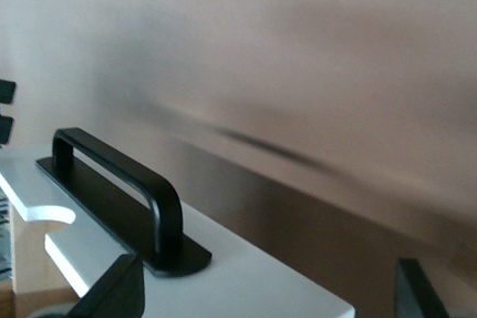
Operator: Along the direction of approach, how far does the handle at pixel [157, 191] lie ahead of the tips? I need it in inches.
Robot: 1.8 inches in the pointing direction.
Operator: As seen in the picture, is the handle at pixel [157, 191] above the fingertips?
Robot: Yes.
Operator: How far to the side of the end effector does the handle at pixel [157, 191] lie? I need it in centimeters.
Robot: Looks like 5.9 centimeters to the left.
